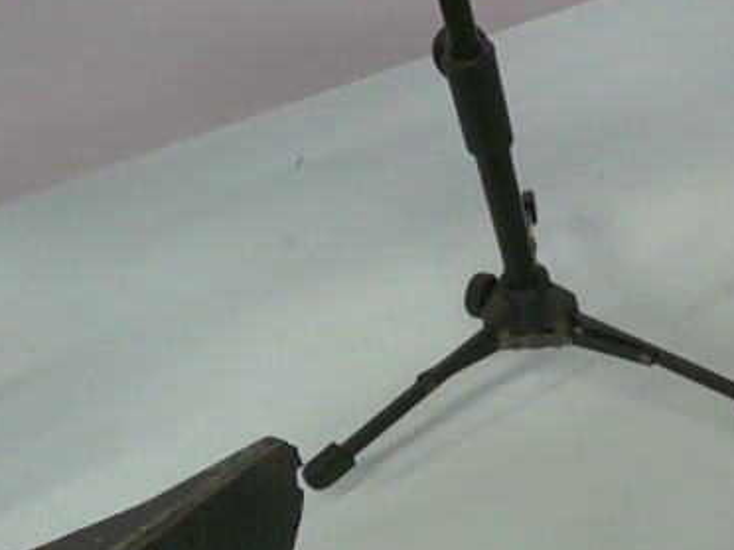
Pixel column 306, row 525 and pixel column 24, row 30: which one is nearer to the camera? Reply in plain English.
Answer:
Pixel column 306, row 525 is closest.
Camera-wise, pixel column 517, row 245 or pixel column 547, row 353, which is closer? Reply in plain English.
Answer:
Should be pixel column 517, row 245.
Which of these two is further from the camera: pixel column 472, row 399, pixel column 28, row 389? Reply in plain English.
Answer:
I'd go with pixel column 28, row 389.
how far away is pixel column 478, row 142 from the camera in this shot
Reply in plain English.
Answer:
31.6 centimetres, roughly.
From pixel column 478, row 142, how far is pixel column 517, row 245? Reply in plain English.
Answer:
I get 5.4 centimetres.
